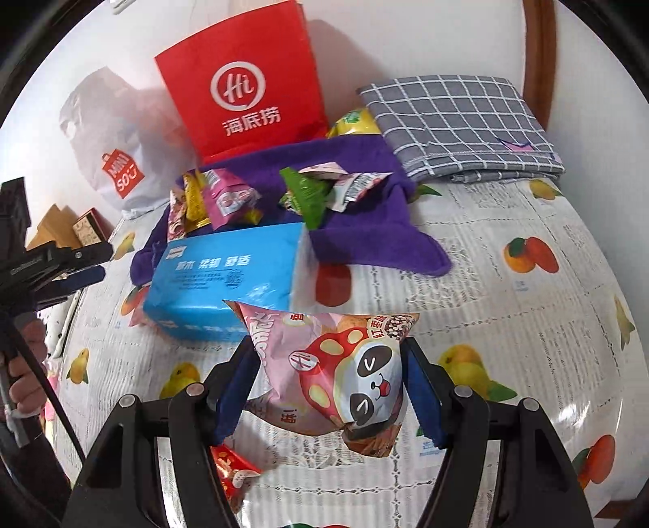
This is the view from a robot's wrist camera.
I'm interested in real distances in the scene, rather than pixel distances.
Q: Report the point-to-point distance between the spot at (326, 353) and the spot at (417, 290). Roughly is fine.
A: Roughly 0.14 metres.
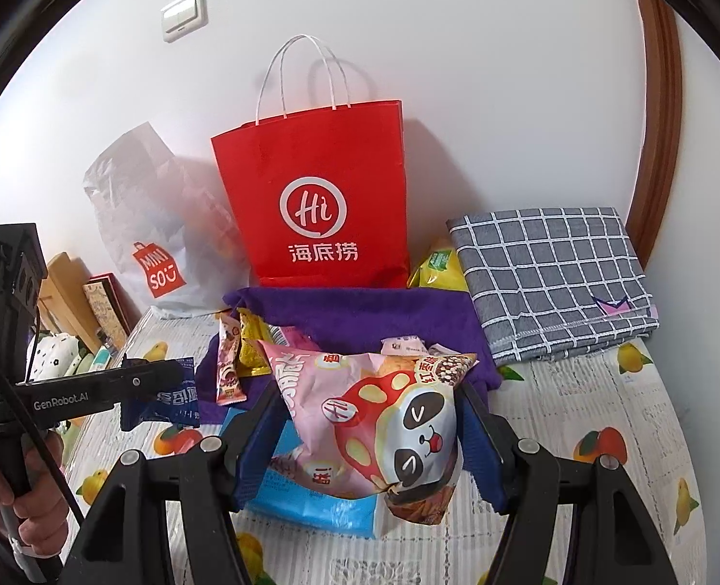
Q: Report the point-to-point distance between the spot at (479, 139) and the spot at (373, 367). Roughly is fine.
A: Roughly 0.42 metres.
